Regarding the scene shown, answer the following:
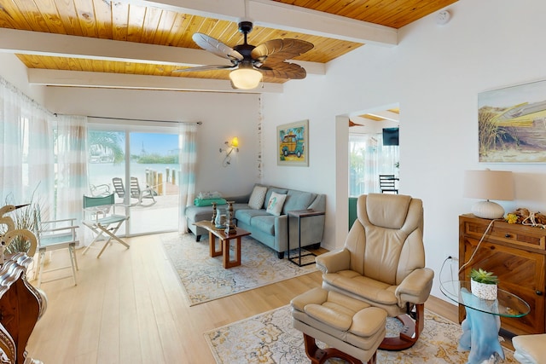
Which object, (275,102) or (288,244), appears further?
(275,102)

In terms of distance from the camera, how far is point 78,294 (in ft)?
9.66

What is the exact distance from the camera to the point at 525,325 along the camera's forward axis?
199 centimetres

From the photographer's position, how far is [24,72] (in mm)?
3701

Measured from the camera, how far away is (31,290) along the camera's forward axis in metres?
1.68

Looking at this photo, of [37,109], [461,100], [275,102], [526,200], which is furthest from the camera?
[275,102]

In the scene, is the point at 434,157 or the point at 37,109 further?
the point at 37,109

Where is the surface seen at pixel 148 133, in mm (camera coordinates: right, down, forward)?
(-2484, -967, 5340)

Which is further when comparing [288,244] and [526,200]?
[288,244]

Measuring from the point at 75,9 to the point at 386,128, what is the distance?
20.4 ft

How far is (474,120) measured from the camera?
2469 millimetres

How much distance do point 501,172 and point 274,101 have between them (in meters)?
4.33

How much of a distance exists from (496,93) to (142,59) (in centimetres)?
366

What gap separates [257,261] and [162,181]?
9.25 feet

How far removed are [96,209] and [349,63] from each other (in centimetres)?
458

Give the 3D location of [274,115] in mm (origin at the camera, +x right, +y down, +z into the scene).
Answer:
(27, -1417, 5719)

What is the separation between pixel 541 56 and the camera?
2066mm

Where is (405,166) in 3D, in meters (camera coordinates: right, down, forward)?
(1.56, -0.18, 3.15)

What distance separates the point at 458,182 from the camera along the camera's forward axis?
103 inches

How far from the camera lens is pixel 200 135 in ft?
18.5

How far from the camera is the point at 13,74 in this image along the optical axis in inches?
130

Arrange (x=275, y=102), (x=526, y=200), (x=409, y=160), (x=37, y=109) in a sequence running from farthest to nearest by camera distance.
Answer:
(x=275, y=102) → (x=37, y=109) → (x=409, y=160) → (x=526, y=200)

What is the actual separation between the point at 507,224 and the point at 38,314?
10.9 feet
